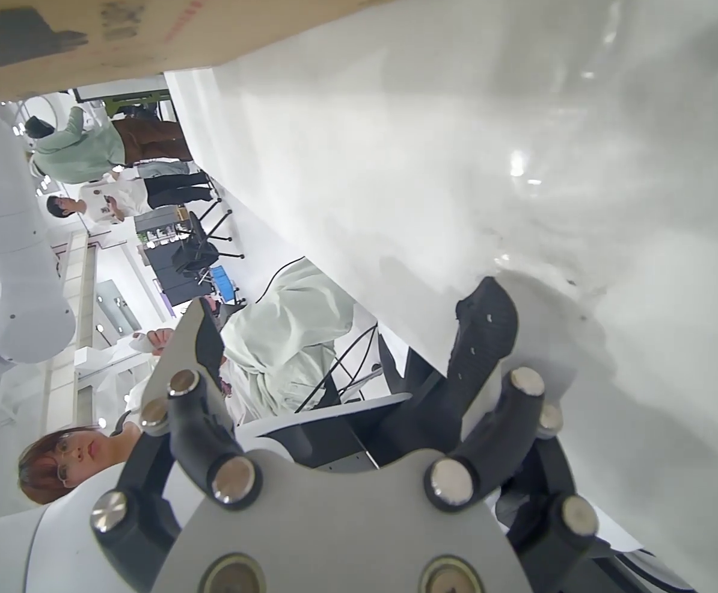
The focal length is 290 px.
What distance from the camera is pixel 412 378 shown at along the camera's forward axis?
59.3 cm

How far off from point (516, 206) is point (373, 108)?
2.83 inches

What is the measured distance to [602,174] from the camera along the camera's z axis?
6.2 centimetres

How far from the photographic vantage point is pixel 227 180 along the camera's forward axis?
378 mm

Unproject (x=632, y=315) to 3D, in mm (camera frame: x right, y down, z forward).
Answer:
(71, 5, 70)

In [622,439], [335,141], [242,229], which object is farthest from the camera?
[242,229]

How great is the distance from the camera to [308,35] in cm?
12.4

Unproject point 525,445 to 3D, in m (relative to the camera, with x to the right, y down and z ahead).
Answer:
(0.038, 0.034, 0.065)

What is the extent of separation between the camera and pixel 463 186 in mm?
95

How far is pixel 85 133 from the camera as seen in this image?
1684mm

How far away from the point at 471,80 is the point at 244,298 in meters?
4.225

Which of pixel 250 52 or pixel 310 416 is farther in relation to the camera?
pixel 310 416

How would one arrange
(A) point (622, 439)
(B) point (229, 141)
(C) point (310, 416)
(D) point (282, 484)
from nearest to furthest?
(D) point (282, 484)
(A) point (622, 439)
(B) point (229, 141)
(C) point (310, 416)

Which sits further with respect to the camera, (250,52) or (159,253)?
(159,253)

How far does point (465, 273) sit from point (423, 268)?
2.4 centimetres

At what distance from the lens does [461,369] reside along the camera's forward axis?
95mm

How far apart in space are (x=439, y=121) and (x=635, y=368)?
9.4cm

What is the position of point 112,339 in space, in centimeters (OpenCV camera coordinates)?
(-472.9, 82.7, 525.0)

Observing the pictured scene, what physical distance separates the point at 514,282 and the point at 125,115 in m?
2.935

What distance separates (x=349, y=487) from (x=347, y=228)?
0.466 feet

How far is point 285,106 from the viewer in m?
0.173

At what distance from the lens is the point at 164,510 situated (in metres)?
0.068

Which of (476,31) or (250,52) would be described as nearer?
(476,31)
